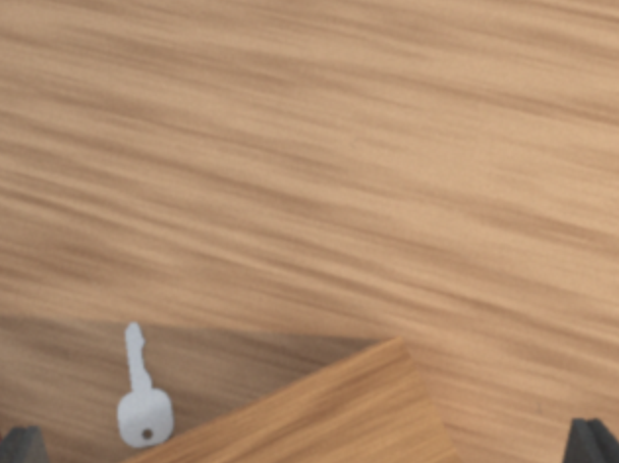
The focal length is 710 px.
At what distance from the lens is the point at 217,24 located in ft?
0.92

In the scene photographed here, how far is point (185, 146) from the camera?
0.27 metres

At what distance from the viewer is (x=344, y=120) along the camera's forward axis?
0.27 m

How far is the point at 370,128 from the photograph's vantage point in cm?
27.1

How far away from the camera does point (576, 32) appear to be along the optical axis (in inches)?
10.77

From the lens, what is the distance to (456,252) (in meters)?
0.26

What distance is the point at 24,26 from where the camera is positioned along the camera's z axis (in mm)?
284

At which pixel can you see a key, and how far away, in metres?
(144, 399), 0.254 metres

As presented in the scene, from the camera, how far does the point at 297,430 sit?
0.18 metres
